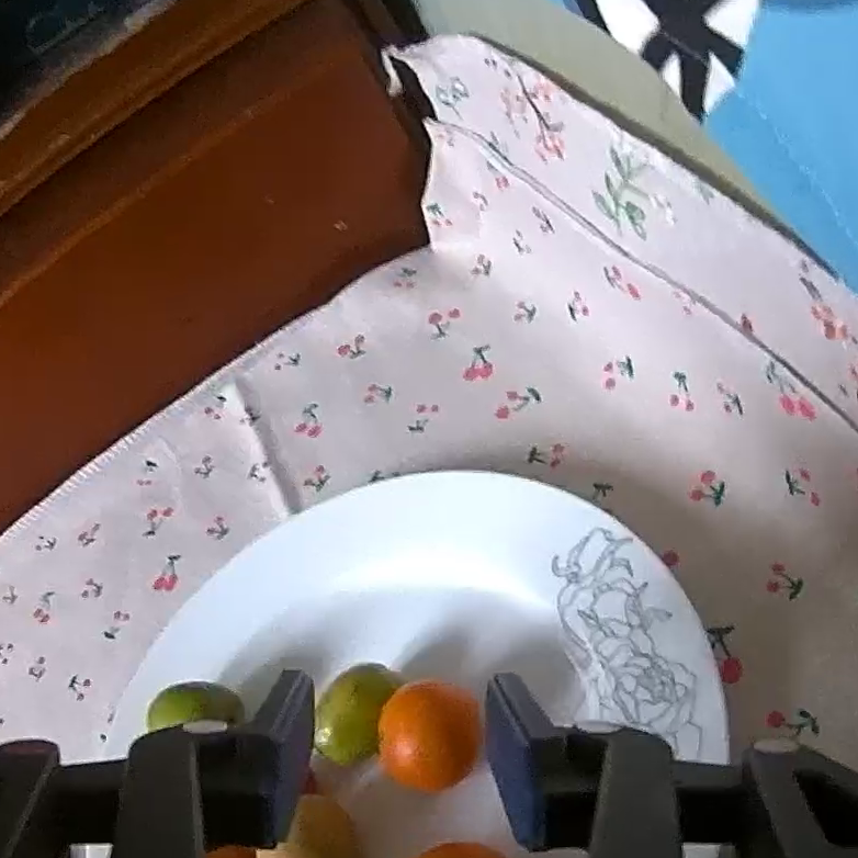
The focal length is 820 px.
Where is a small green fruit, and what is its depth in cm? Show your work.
Pixel: (357, 695)
Opposite edges: (334, 761), (369, 663)
Size in the image = sqrt((369 - 334)^2 + (761 - 663)^2) = 104 px
True size ≈ 3.0 cm
Depth = focal length * true size / size in the image = 820 * 3.0 / 104 = 23.7 cm
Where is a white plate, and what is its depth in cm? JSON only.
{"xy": [466, 576], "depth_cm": 25.3}
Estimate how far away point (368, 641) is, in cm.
25.8
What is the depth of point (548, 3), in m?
0.190
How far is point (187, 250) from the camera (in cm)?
34.8
